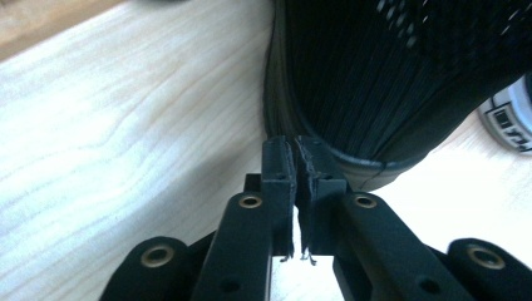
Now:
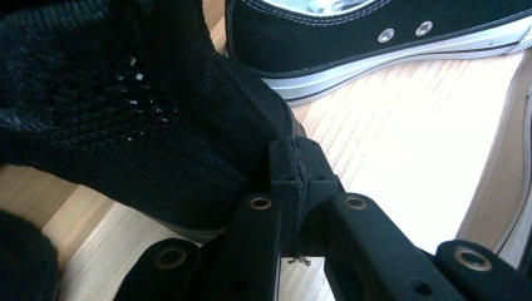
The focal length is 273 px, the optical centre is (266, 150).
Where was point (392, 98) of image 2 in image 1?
out of view
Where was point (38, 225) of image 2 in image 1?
out of view
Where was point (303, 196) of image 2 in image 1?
moved
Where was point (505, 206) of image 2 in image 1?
out of view
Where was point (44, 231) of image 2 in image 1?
out of view
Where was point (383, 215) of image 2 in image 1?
on the gripper
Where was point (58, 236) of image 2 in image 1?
out of view
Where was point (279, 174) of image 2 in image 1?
on the gripper
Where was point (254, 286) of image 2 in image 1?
on the gripper
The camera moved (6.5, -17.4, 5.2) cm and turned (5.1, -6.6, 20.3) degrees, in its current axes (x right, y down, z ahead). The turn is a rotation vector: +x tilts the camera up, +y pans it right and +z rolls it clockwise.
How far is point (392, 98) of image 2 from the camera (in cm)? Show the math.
Match in image 1: out of view, so can't triangulate
Depth by eye ~ 17.5 cm
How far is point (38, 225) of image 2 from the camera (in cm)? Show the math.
Match in image 1: out of view, so can't triangulate
Depth by eye ~ 16.3 cm
